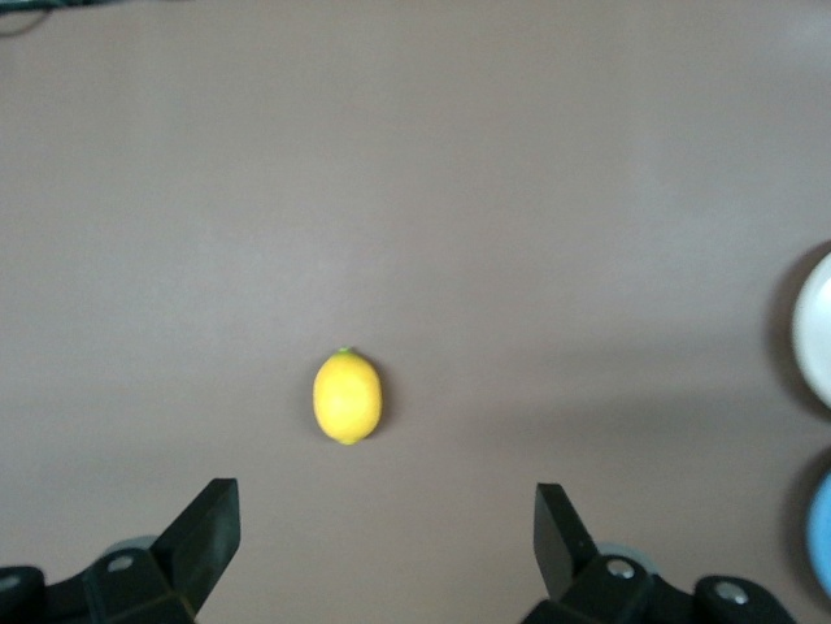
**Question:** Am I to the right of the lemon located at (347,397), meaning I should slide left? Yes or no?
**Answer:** Yes.

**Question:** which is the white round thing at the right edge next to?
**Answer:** It's next to the blue round thing, which is also cut off by the right edge.

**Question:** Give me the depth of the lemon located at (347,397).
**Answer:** 468 millimeters.

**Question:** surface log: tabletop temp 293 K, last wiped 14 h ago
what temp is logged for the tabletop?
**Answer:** 293 K

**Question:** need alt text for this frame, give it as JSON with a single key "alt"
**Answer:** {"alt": "A yellow lemon on a plain grayish surface, with two black gripper fingers at the bottom and parts of a white and a blue round object at the right edge."}

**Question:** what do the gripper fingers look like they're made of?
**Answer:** They look like black plastic or coated metal, with metal screws.

